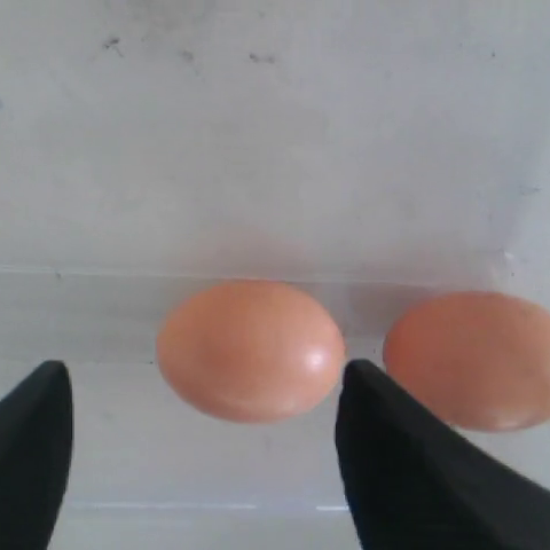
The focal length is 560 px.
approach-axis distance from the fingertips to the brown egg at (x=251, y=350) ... 2 inches
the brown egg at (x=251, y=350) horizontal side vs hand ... right
